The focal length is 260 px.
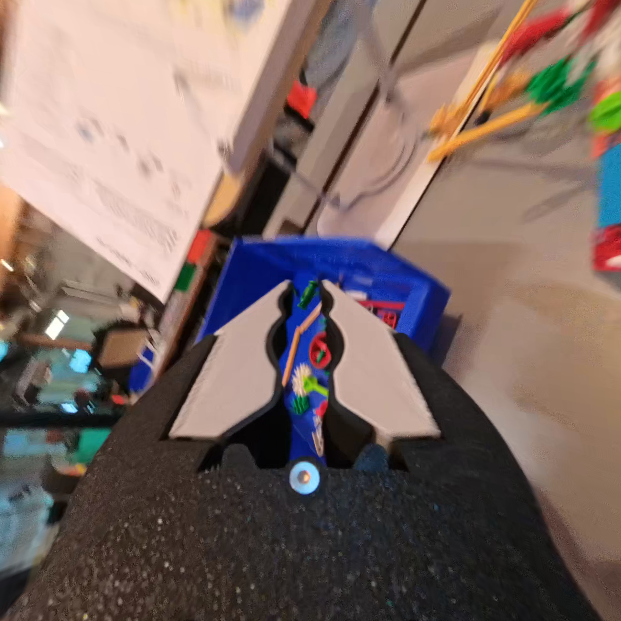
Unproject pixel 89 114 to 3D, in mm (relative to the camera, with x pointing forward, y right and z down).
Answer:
(256, -217, -193)

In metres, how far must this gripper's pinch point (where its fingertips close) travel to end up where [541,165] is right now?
0.191

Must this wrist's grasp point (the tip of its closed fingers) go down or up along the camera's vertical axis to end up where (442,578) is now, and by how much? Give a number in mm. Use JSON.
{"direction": "down", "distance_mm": 56}

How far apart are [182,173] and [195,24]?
116 mm

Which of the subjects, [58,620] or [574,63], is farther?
[574,63]

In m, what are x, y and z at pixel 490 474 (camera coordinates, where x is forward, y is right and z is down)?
(0.055, 0.038, 0.035)

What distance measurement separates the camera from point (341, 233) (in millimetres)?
347

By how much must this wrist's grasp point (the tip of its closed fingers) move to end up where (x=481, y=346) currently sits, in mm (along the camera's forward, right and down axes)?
(33, 121, 41)

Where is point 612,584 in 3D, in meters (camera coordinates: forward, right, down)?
(0.117, 0.136, 0.124)

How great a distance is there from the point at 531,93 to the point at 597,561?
0.243 metres

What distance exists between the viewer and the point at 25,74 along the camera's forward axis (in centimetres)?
27.0

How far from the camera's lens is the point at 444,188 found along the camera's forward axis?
0.245m

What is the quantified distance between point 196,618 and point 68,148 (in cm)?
39.2

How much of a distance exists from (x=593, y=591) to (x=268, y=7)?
40.5cm

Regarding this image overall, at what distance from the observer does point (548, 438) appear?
146 millimetres

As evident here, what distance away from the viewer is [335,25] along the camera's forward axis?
292.7 cm

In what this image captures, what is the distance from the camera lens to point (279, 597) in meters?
0.038

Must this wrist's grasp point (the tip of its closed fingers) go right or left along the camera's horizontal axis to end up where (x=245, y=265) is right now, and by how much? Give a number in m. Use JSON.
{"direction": "left", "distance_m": 0.097}

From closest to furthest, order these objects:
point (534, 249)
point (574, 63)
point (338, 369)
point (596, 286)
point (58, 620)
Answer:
1. point (58, 620)
2. point (338, 369)
3. point (574, 63)
4. point (596, 286)
5. point (534, 249)

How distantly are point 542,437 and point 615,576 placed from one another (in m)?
0.057

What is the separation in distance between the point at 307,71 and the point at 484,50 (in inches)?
163.22

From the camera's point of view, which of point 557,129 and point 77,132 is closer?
point 557,129

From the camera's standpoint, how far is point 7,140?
0.292m

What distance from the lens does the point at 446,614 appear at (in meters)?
0.037

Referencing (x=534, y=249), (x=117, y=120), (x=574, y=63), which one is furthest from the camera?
(x=117, y=120)

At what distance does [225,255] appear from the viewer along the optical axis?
2.116 meters

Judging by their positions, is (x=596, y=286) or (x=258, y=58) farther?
(x=258, y=58)
